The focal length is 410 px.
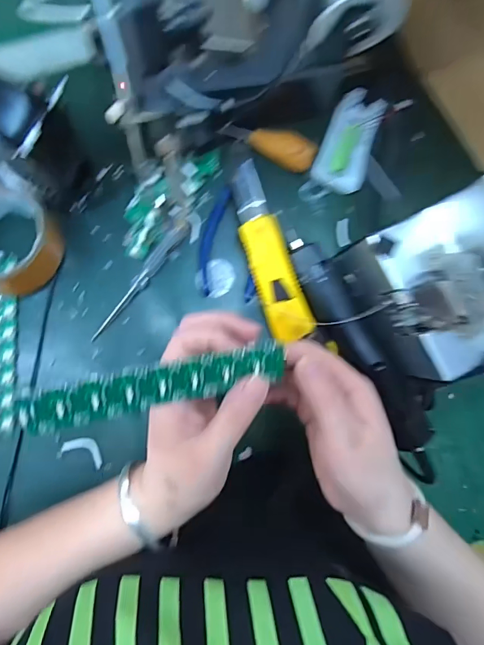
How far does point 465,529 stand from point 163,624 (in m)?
1.145

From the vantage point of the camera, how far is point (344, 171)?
1.276ft

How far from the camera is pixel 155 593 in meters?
0.250

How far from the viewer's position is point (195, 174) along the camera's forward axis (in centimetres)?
36.9

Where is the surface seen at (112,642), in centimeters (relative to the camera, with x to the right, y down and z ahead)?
(-7.1, 17.2, 22.6)

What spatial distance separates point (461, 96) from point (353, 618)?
0.501 metres

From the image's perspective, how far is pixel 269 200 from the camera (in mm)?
388

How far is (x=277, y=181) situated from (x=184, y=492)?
0.285 metres

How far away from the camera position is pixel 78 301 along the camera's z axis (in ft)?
1.204

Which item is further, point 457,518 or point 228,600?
point 457,518

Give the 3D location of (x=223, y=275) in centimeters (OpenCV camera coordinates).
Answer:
(-1.8, -4.5, 38.1)

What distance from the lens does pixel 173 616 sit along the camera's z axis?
0.784ft

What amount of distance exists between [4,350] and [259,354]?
242mm

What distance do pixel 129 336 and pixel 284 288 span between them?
151 mm

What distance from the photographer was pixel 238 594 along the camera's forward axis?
254 millimetres

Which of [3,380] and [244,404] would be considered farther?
[3,380]

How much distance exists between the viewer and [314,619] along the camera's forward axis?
0.244 meters

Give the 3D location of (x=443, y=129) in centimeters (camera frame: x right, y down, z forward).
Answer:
(20.2, -19.5, 41.1)

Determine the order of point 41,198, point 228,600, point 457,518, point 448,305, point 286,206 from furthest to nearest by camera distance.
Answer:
point 457,518 → point 286,206 → point 41,198 → point 448,305 → point 228,600

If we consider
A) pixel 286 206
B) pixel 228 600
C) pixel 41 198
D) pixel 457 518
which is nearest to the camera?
pixel 228 600

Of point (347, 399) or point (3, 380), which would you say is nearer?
point (347, 399)

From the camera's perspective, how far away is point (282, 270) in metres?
0.361

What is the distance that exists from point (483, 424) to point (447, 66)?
1007 mm
